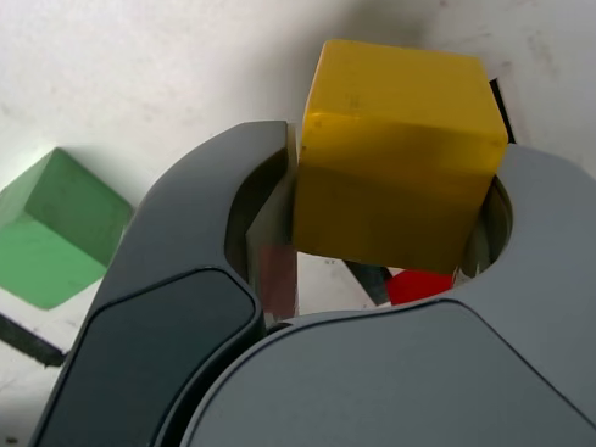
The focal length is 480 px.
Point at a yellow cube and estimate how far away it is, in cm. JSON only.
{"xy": [400, 156], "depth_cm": 9.2}
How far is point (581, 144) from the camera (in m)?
0.217
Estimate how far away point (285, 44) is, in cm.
17.6
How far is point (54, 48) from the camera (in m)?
0.170
